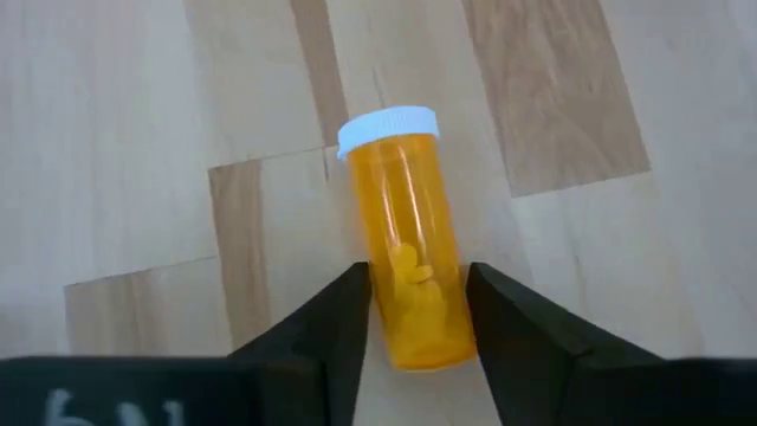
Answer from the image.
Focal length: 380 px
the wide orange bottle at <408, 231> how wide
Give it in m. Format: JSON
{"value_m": 0.021}
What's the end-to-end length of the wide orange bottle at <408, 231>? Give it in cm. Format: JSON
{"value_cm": 6.2}
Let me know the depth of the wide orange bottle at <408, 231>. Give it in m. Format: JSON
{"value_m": 0.090}
